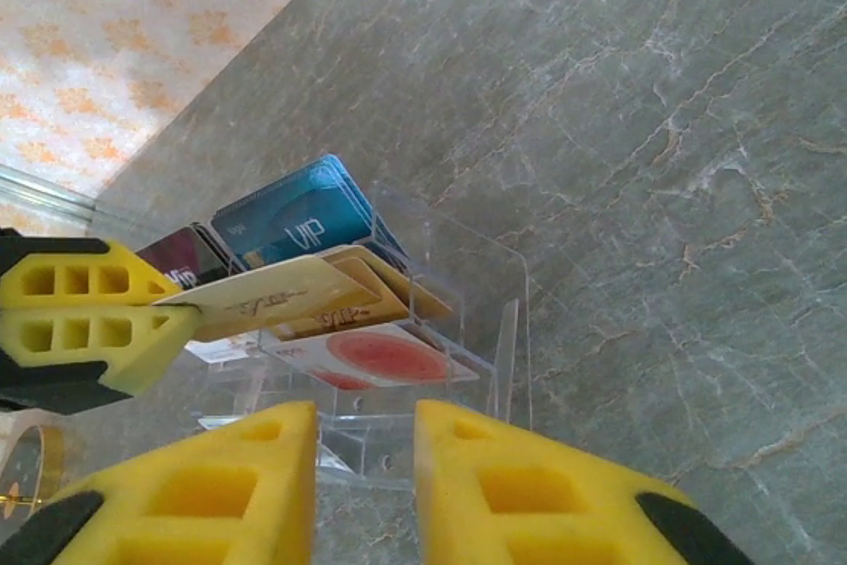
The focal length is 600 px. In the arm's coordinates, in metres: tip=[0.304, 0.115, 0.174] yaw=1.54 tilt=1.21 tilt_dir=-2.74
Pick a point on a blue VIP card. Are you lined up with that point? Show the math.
Blue VIP card: pixel (314, 210)
Spot straight below the gripper: (749, 503)
Error right in the image ≈ -0.091 m
Error up in the image ≈ 0.105 m
Image right, in the arm's axes = (cos(yaw), sin(yaw)) = (cos(1.54), sin(1.54)) = (0.031, 1.000)
Image up, in the arm's axes = (-sin(yaw), cos(yaw)) = (-1.000, 0.031)
Move = error right × image right + error up × image up = -0.091 × (0.031, 1.000) + 0.105 × (-1.000, 0.031) = (-0.108, -0.088) m
Target = tip + move = (0.304, 0.115) + (-0.108, -0.088) = (0.196, 0.027) m
Length of the move = √((-0.108)² + (-0.088)²) = 0.139 m
Lined up (within 0.02 m)? 0.139 ≥ 0.02, so no
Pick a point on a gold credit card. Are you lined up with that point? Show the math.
Gold credit card: pixel (300, 287)
Spot straight below the gripper: (749, 503)
Error right in the image ≈ -0.091 m
Error up in the image ≈ 0.071 m
Image right, in the arm's axes = (cos(yaw), sin(yaw)) = (cos(1.54), sin(1.54)) = (0.031, 1.000)
Image up, in the arm's axes = (-sin(yaw), cos(yaw)) = (-1.000, 0.031)
Move = error right × image right + error up × image up = -0.091 × (0.031, 1.000) + 0.071 × (-1.000, 0.031) = (-0.074, -0.089) m
Target = tip + move = (0.304, 0.115) + (-0.074, -0.089) = (0.230, 0.026) m
Length of the move = √((-0.074)² + (-0.089)²) = 0.116 m
Lined up (within 0.02 m)? 0.116 ≥ 0.02, so no
